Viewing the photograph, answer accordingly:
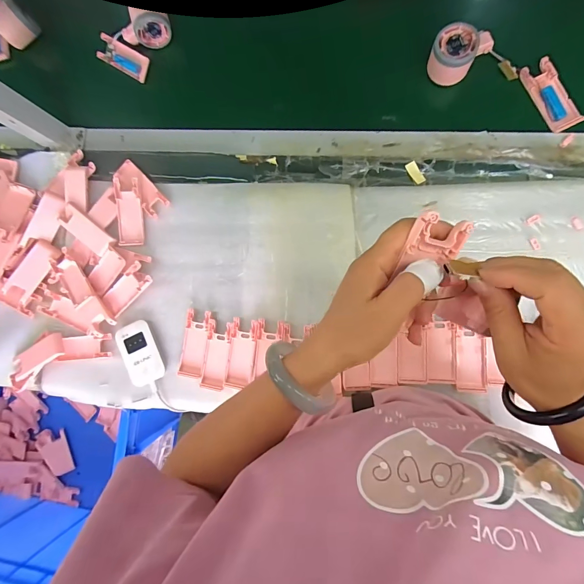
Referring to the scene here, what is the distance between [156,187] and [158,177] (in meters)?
0.02

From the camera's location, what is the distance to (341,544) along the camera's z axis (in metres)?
0.19

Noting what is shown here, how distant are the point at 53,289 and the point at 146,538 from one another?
49.9 cm

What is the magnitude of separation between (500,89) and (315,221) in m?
0.33

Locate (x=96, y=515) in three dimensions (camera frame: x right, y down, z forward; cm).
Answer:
(-12.4, 14.2, 22.2)

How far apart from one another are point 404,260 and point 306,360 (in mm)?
104

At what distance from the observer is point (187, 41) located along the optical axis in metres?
0.61

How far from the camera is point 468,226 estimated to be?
240 mm

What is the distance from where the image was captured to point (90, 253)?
0.57 metres

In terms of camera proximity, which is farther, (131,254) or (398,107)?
(398,107)

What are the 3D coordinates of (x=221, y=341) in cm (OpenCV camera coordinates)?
(-10.8, 7.6, 53.7)

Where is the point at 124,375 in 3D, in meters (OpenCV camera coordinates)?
(-0.263, 0.131, 0.549)

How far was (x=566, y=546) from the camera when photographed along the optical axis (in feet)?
0.60

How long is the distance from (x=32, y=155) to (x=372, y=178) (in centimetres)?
56.6

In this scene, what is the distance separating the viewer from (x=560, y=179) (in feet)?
1.58

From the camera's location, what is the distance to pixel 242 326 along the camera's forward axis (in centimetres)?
53.3

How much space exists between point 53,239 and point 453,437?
63.5 cm

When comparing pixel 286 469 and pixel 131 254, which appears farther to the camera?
pixel 131 254

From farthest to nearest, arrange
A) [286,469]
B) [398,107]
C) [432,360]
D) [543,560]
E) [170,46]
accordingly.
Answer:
[398,107] → [170,46] → [432,360] → [286,469] → [543,560]

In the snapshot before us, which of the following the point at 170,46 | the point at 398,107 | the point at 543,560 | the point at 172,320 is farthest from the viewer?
the point at 398,107

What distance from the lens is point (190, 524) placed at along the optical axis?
224mm

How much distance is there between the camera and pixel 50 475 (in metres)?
0.86

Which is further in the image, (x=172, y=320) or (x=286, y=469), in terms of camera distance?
(x=172, y=320)
